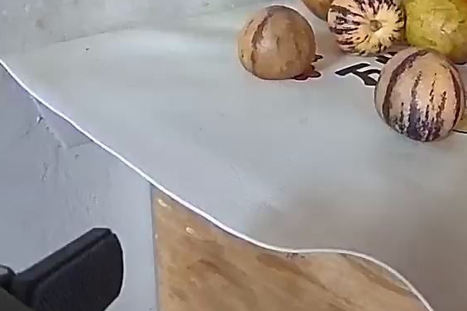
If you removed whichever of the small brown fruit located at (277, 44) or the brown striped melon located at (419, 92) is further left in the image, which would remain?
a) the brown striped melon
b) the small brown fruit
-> a
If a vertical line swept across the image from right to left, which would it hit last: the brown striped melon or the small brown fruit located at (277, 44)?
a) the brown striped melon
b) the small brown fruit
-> b
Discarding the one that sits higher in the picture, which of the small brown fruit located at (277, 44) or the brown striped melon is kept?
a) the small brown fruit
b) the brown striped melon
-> b
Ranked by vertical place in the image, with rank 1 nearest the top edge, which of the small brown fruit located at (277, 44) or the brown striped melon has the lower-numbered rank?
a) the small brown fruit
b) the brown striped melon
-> a
